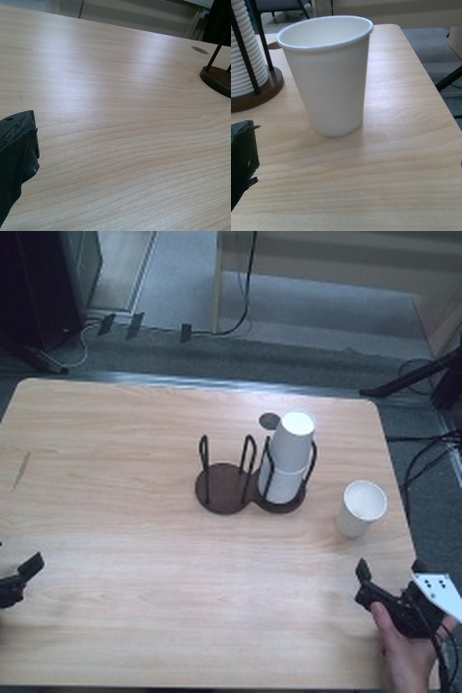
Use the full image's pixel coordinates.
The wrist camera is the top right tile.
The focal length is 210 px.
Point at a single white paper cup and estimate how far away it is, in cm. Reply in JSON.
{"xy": [327, 72], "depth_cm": 14.8}
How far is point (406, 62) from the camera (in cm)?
31.1
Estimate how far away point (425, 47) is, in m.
2.026
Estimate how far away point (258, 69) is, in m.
0.253
